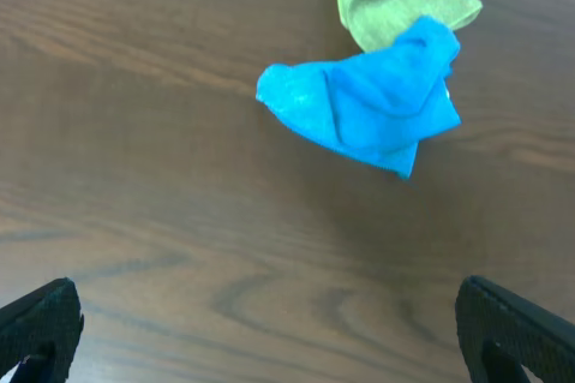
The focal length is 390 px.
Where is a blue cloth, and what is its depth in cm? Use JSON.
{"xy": [365, 105], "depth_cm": 42.2}
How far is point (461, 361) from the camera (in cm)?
35.3
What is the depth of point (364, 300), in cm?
36.2
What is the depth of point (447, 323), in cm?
36.5
